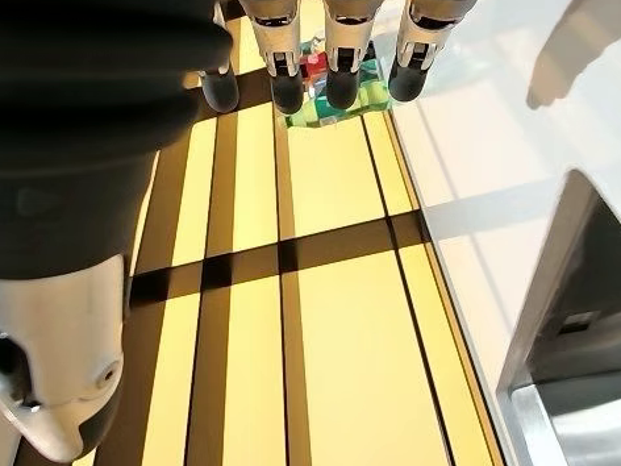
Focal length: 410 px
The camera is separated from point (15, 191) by 2.2 in.
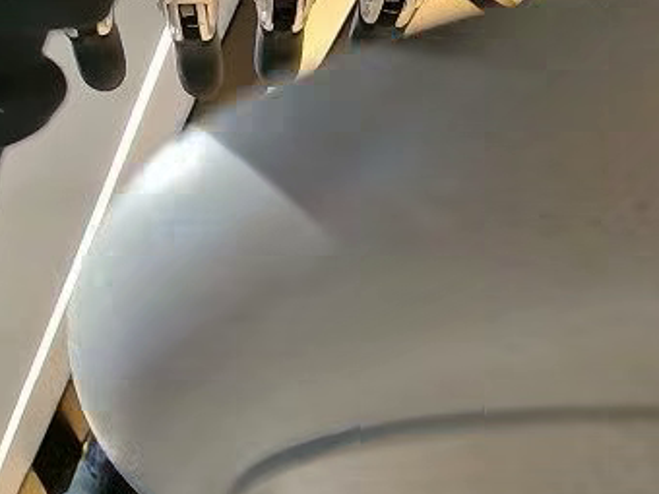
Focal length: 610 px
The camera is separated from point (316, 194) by 3.5 in.
